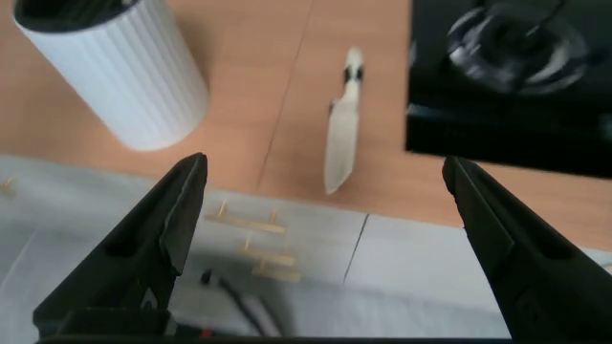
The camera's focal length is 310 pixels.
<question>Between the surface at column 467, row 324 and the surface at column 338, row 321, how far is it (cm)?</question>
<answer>42.3</answer>
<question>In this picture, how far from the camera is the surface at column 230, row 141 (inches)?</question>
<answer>18.6</answer>
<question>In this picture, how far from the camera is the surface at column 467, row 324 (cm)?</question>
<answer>103.2</answer>
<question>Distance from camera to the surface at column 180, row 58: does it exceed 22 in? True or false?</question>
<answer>false</answer>
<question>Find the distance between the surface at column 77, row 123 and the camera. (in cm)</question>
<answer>50.5</answer>
